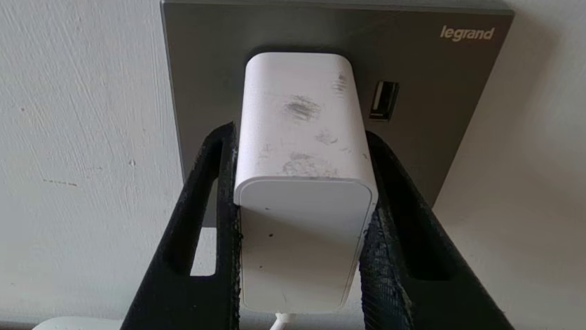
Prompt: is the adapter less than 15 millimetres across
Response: nope

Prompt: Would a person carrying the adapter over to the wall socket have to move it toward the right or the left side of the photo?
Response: right

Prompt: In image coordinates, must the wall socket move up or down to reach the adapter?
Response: down

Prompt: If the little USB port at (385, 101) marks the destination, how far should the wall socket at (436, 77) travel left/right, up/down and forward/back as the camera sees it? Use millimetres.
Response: 12 millimetres left; 6 millimetres down; 6 millimetres forward

